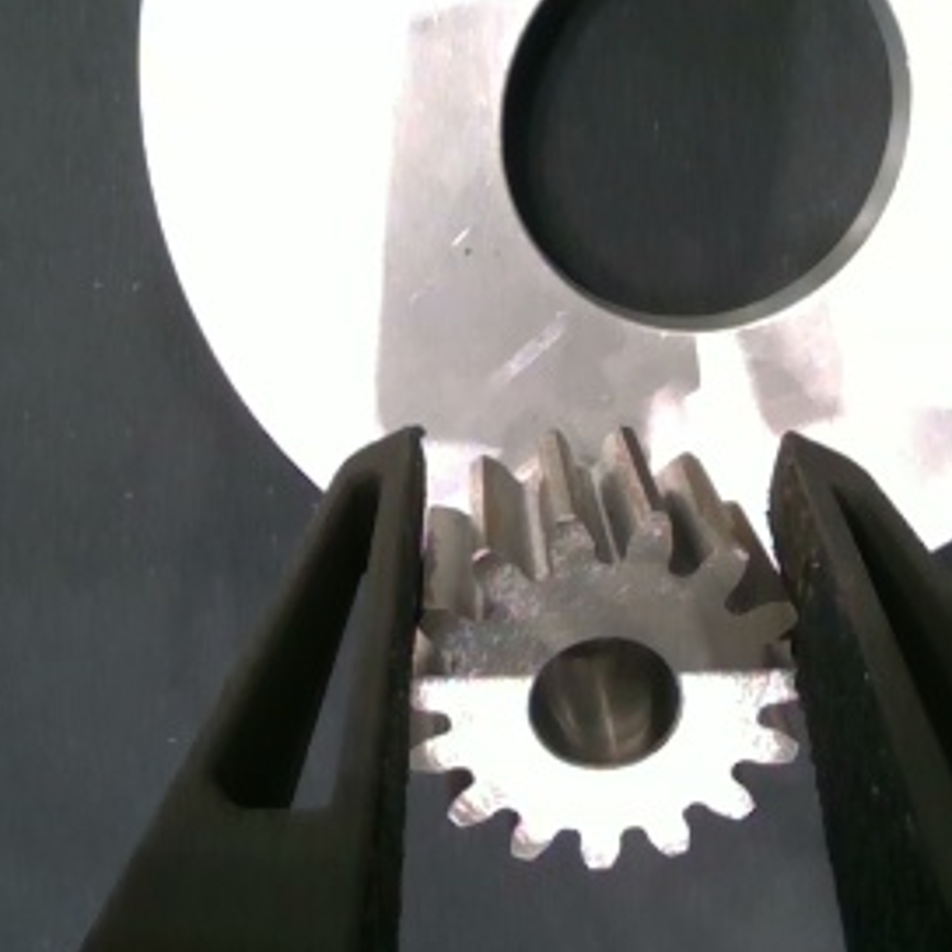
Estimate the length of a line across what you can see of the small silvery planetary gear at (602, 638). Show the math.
True size ≈ 4.3 cm
Endpoints: (598, 464), (608, 863)
Apparent size = √((608 - 598)² + (863 - 464)²) = 399 px
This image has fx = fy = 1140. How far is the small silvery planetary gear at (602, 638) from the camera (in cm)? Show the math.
Depth = focal length · true size / apparent size = 1140 · 4.3 / 399 = 12.3 cm
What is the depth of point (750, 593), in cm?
11.5
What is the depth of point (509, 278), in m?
0.15
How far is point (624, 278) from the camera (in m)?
0.15
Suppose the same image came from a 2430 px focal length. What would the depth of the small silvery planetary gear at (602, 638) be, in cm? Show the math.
Depth = focal length · true size / apparent size = 2430 · 4.3 / 399 = 26.2 cm
